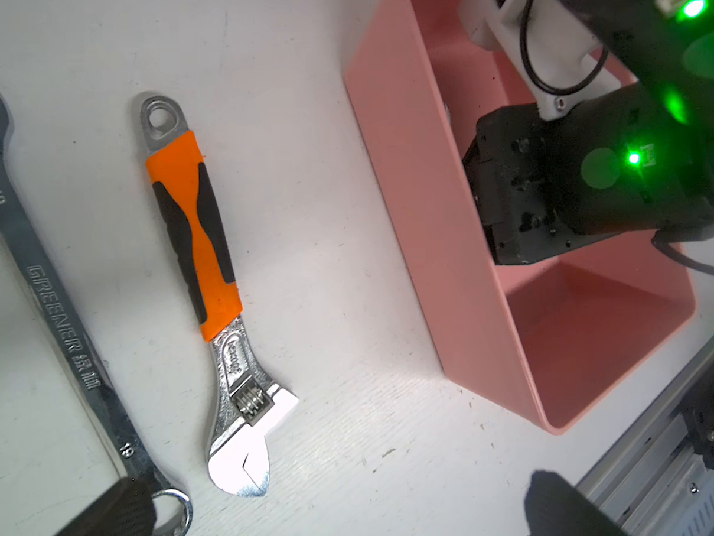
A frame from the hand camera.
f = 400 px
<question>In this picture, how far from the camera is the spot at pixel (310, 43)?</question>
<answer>25.1 cm.</answer>
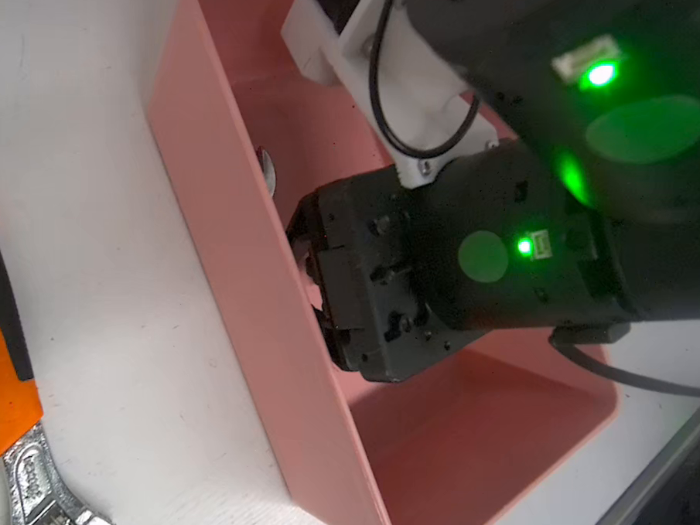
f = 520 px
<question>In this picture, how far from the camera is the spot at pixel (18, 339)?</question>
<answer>18.5 cm.</answer>
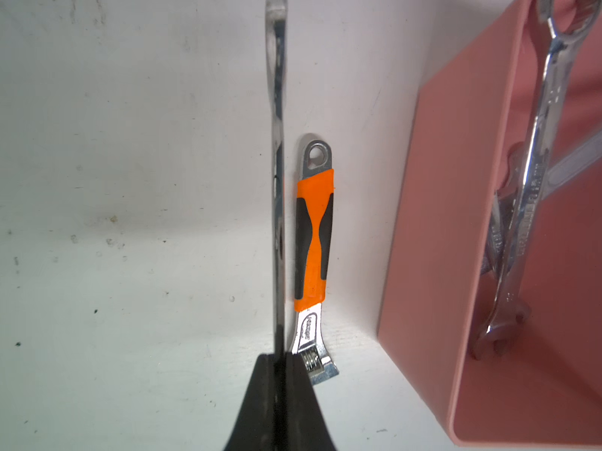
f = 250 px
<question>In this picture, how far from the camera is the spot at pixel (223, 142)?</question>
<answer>18.2 cm.</answer>
